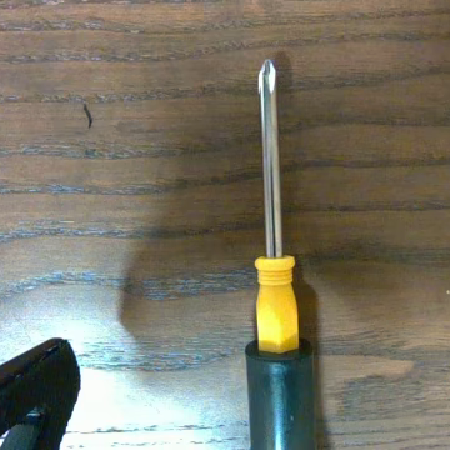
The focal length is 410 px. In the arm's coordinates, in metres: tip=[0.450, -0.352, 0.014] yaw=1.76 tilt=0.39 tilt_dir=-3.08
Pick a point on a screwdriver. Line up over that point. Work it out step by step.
Screwdriver: pixel (279, 351)
Spot straight below the gripper: (257, 358)
Gap right in the picture ≈ 0.005 m
Gap up in the picture ≈ 0.001 m
Picture right, in the arm's axes = (cos(yaw), sin(yaw)) = (cos(1.76), sin(1.76)) = (-0.188, 0.982)
Picture up, in the arm's axes = (-sin(yaw), cos(yaw)) = (-0.982, -0.188)
Move = gap right × picture right + gap up × picture up = 0.005 × (-0.188, 0.982) + 0.001 × (-0.982, -0.188) = (-0.002, 0.005) m
New position = tip + move = (0.450, -0.352) + (-0.002, 0.005) = (0.448, -0.347) m
Length of the move = √((-0.002)² + 0.005²) = 0.005 m
Lined up before moving (within 0.02 m)? 0.005 < 0.02, so yes
